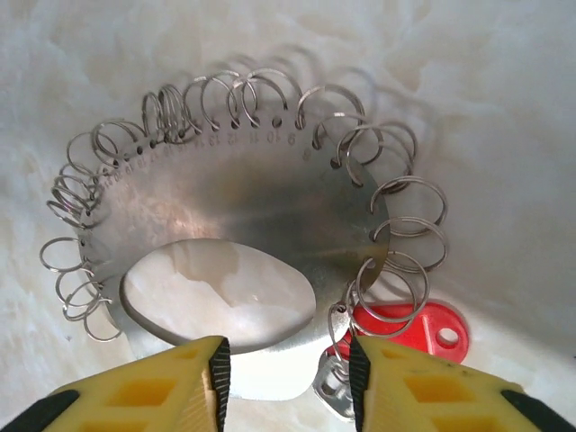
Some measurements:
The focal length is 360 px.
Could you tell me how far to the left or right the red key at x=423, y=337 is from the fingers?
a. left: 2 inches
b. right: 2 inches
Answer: b
